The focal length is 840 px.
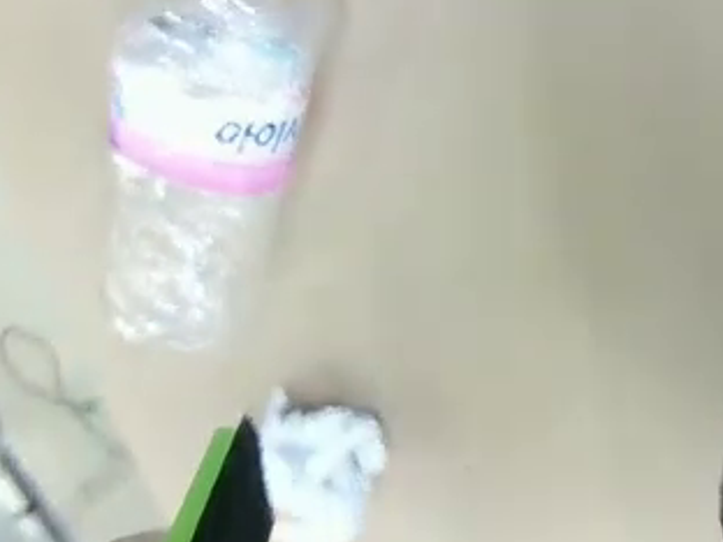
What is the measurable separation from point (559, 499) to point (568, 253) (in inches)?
4.45

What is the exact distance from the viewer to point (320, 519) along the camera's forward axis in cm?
30.7

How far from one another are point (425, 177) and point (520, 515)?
0.154m

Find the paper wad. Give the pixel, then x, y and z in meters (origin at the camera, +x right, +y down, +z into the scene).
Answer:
(320,466), at (-0.016, 0.073, 0.309)

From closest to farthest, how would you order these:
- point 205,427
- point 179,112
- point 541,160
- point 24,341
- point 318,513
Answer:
point 179,112 < point 541,160 < point 318,513 < point 205,427 < point 24,341

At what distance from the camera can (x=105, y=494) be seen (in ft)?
6.008

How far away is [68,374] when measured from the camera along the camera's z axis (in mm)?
1664

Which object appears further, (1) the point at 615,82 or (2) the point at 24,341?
(2) the point at 24,341

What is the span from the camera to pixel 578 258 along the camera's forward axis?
0.271 m

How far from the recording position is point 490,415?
310mm

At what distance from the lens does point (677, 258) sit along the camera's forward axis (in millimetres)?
262

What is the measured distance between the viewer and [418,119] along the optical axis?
25.9 centimetres

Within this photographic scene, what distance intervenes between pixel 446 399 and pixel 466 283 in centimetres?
5.2

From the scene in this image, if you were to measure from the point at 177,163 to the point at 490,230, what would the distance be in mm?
105

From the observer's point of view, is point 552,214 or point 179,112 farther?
point 552,214

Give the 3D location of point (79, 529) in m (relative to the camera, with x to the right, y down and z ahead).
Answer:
(-0.702, 0.637, 1.933)

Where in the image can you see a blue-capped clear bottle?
[214, 98]

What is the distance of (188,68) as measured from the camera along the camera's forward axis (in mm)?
218

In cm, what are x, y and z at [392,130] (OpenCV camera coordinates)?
(1.0, -4.4, 26.3)
